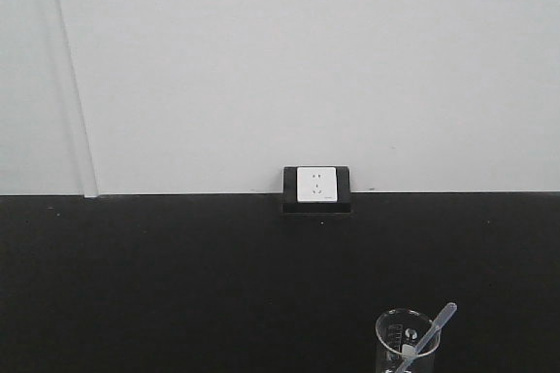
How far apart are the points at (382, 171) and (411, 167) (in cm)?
6.6
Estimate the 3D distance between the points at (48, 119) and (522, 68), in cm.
101.6
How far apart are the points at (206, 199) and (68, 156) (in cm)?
31.6
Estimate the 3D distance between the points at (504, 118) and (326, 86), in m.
0.399
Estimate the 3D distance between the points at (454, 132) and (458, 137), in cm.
1.6
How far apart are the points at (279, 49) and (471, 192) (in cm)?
54.8
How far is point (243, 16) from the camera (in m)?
0.941
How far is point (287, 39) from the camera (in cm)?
96.0
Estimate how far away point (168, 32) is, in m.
0.955
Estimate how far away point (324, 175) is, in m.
1.047
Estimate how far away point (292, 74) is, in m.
0.993
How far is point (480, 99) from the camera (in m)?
1.028
